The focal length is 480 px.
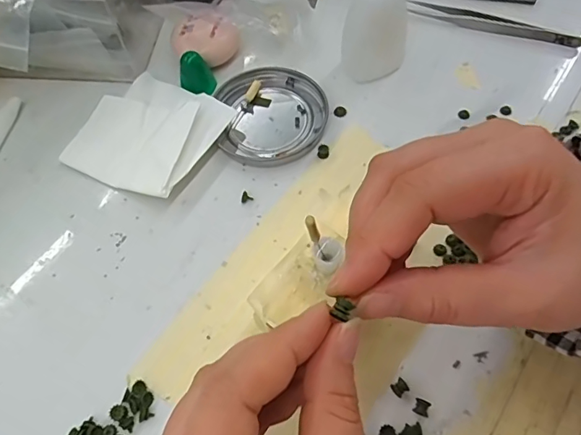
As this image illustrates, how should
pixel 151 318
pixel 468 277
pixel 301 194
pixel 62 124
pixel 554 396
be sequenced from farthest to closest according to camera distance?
pixel 62 124, pixel 301 194, pixel 151 318, pixel 554 396, pixel 468 277

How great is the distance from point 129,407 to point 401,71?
0.273m

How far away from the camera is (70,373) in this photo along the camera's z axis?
0.251m

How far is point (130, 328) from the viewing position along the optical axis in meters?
0.260

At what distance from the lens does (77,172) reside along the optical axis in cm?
31.0

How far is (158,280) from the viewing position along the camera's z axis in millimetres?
273

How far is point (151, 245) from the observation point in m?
0.284

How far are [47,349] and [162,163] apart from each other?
0.121m

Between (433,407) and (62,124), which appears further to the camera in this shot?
(62,124)

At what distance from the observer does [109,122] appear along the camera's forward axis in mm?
322

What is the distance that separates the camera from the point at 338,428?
141mm

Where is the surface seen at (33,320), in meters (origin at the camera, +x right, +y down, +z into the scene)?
(-0.142, 0.057, 0.265)

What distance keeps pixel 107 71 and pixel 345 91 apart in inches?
6.70

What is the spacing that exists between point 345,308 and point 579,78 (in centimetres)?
28.1

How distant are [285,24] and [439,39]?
11.5 cm

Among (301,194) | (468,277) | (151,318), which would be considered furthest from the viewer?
(301,194)

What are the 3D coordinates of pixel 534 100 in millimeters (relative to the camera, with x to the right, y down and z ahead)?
(164, -79, 318)

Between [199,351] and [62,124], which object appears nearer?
[199,351]

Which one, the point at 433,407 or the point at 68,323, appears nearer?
the point at 433,407

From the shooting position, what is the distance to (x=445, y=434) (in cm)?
22.7

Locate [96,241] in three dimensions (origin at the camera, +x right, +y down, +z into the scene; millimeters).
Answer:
(-116, 15, 286)

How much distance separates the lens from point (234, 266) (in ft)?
0.900

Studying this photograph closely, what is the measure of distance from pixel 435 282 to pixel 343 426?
54 millimetres
